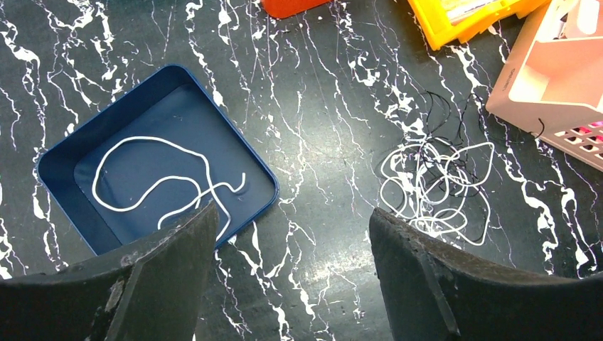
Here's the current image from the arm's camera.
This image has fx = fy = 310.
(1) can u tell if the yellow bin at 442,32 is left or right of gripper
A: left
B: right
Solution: B
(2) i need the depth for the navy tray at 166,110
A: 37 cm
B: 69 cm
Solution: A
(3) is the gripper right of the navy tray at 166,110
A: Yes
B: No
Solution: A
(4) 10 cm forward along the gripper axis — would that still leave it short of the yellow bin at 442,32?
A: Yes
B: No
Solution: A
